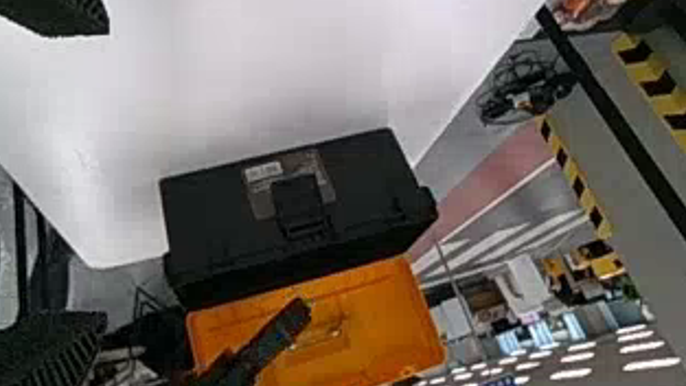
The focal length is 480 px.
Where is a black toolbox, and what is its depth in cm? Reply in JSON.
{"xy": [290, 216], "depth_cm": 59.1}
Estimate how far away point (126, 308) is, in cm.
406.8
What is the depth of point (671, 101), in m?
2.086
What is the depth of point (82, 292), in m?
3.427
